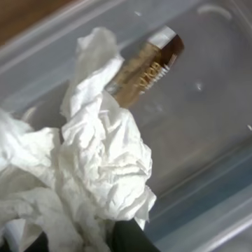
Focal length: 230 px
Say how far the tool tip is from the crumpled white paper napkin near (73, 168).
1.9 cm.
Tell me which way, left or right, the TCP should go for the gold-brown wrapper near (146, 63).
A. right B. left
A
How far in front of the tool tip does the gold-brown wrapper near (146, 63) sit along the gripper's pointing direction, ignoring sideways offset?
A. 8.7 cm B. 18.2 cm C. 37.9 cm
B
